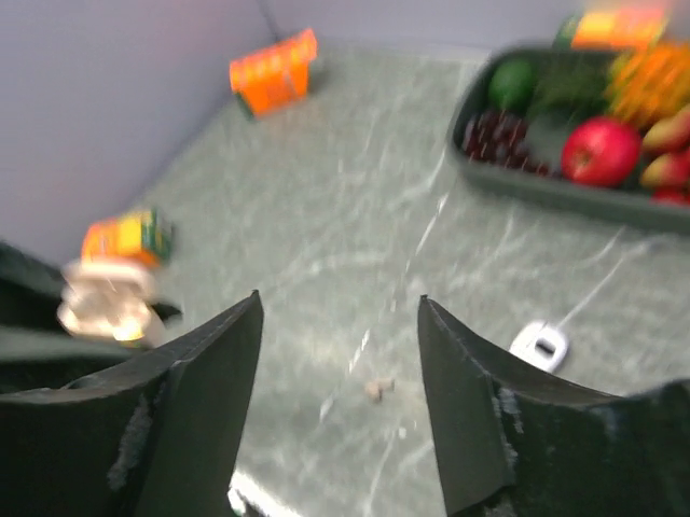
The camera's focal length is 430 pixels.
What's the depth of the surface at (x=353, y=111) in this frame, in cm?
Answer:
71.1
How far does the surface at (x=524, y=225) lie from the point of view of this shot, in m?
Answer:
0.513
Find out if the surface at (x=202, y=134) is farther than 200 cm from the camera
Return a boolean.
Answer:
False
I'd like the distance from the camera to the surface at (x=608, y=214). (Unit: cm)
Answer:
47.1
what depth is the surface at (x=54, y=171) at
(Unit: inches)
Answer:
25.5
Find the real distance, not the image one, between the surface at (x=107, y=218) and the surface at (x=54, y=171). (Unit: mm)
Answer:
116
